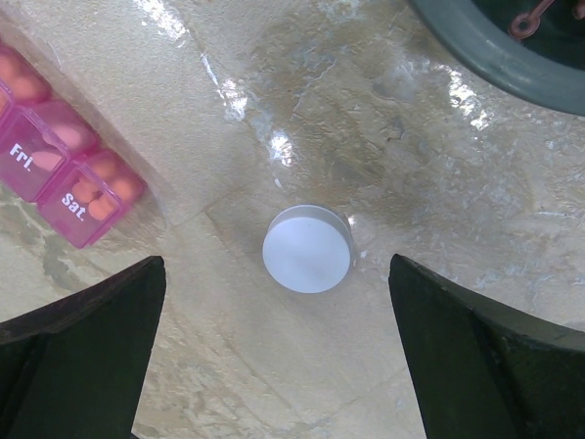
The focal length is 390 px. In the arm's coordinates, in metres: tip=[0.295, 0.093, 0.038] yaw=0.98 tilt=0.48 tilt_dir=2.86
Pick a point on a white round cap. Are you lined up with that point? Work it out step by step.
White round cap: at (307, 245)
Where the gripper would land: (283, 241)
Gap right in the picture ≈ 0.011 m
Gap up in the picture ≈ 0.000 m
Picture right, in the arm's axes = (cos(yaw), sin(yaw)) = (cos(0.98), sin(0.98)) = (0.557, 0.830)
Picture up, in the arm's axes = (-sin(yaw), cos(yaw)) = (-0.830, 0.557)
Move = gap right * picture right + gap up * picture up = 0.011 * (0.557, 0.830) + 0.000 * (-0.830, 0.557) = (0.006, 0.009) m
Target = tip + move = (0.295, 0.093) + (0.006, 0.009) = (0.301, 0.102) m
Length of the move = sqrt(0.006^2 + 0.009^2) = 0.011 m
Lined up (within 0.02 m)? 0.011 < 0.02, so yes
